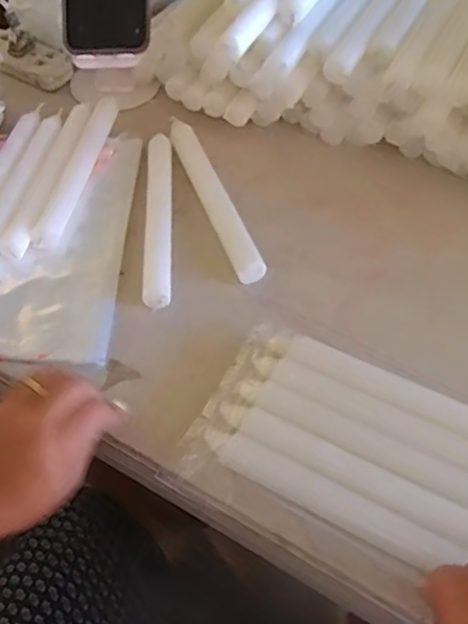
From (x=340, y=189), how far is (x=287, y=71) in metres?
0.111

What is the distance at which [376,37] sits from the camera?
554 mm

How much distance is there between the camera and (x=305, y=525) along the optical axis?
377mm

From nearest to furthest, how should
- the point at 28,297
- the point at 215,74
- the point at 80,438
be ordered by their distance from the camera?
the point at 80,438, the point at 28,297, the point at 215,74

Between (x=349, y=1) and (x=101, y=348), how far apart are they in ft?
1.245

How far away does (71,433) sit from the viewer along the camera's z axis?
354mm

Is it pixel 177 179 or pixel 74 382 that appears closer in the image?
pixel 74 382

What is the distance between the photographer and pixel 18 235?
1.586ft

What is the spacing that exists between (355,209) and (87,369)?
276 millimetres

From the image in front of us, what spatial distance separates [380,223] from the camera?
0.546 meters

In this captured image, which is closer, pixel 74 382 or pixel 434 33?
pixel 74 382

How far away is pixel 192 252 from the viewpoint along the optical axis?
0.504m

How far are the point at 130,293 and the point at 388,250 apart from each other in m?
0.210

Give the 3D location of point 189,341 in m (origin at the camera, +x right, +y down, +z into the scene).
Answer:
(-0.035, 0.023, 0.451)

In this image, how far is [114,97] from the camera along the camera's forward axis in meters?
0.613

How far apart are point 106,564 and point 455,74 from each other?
0.502m

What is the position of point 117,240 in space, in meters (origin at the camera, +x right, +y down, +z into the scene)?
(-0.101, -0.059, 0.508)

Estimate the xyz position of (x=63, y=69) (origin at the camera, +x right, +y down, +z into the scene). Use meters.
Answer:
(-0.186, -0.258, 0.647)

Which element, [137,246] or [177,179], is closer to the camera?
[137,246]

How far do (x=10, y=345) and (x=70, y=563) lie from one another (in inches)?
8.61

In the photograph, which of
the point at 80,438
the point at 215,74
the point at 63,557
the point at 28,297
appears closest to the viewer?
the point at 80,438

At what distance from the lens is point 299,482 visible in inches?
15.12

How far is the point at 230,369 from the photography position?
434 millimetres
